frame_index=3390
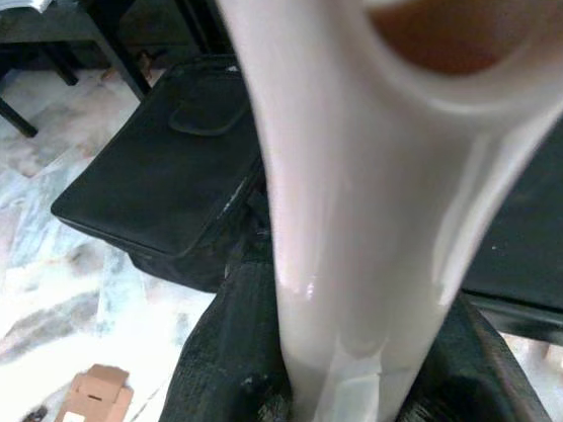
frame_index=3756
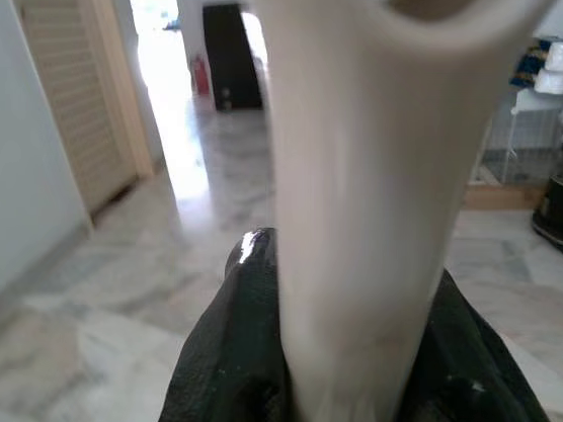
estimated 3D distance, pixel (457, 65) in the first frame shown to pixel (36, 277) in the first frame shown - 49.1 in.
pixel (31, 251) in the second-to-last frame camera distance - 45.5 in.
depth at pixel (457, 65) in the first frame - 2.0 in.
